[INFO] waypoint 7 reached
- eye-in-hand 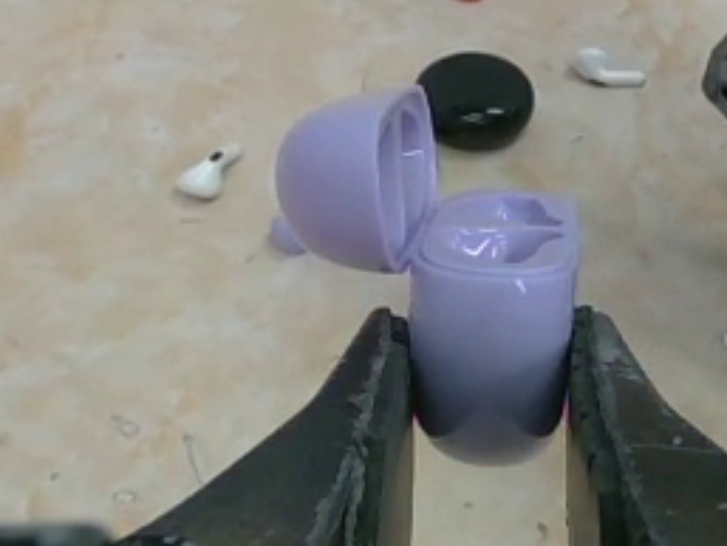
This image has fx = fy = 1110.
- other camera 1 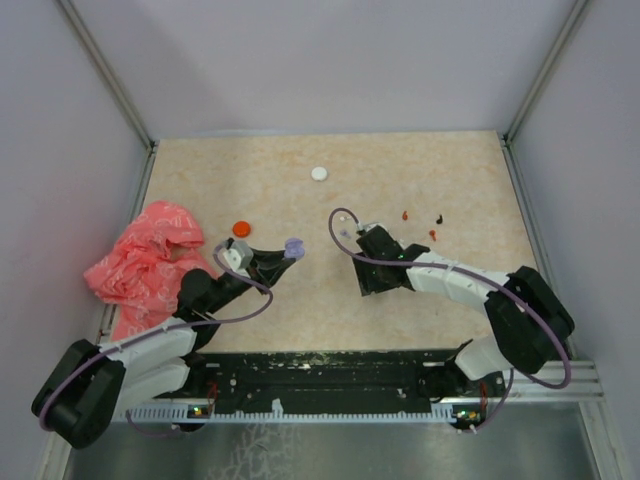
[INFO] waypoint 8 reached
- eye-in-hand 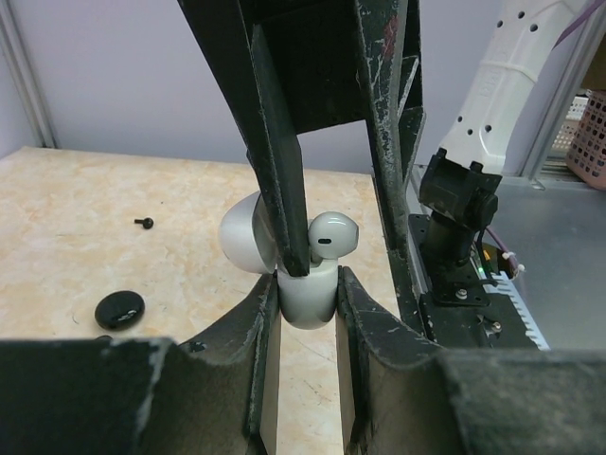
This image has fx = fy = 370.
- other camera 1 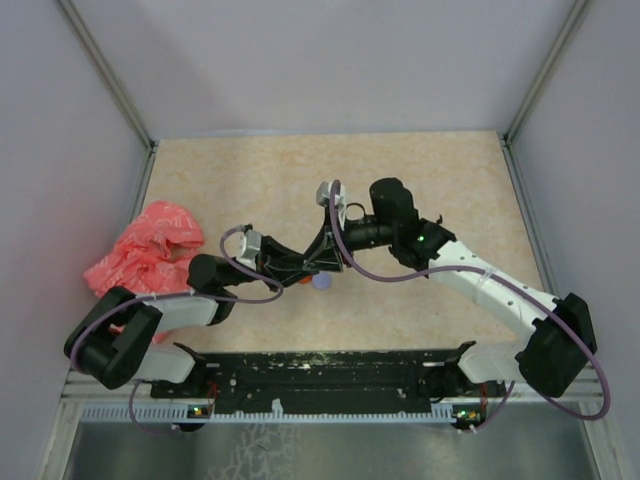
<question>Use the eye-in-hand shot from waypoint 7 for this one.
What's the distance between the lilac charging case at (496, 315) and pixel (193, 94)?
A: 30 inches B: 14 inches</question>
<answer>B</answer>
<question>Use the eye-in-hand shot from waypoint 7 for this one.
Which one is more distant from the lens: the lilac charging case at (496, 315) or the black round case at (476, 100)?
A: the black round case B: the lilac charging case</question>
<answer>A</answer>
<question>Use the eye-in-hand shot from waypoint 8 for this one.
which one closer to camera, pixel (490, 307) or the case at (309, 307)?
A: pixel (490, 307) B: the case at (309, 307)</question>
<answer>B</answer>
